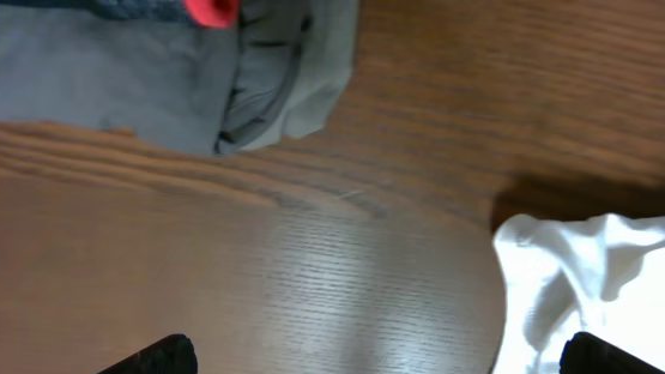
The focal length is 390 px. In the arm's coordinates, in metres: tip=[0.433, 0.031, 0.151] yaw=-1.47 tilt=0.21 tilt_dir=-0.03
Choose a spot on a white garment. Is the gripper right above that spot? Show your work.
White garment: at (647, 282)
Going straight down, the gripper lands at: (372, 207)
Gap right in the picture: about 0.157 m
Gap up in the picture: about -0.033 m
Picture right, in the arm's axes = (cos(yaw), sin(yaw)) = (cos(-1.47), sin(-1.47)) = (0.101, -0.995)
Picture up, in the arm's axes = (-sin(yaw), cos(yaw)) = (0.995, 0.101)
Move = gap right * picture right + gap up * picture up = 0.157 * (0.101, -0.995) + (-0.033) * (0.995, 0.101) = (-0.017, -0.160) m
Goal = tip + move = (0.433, 0.031) + (-0.017, -0.160) = (0.416, -0.129) m
Length of the move = sqrt((-0.017)^2 + (-0.160)^2) = 0.161 m
Lined up (within 0.02 m)? 0.161 >= 0.02, so no
